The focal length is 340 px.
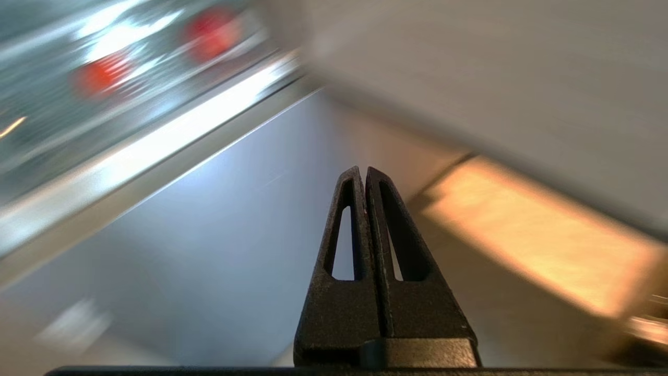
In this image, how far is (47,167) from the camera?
48.1 cm

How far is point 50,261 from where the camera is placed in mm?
461

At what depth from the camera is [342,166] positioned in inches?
29.59

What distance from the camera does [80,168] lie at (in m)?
0.498

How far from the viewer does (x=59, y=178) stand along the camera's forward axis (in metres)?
0.489

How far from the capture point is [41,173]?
0.479 m

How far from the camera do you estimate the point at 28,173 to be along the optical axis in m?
0.472
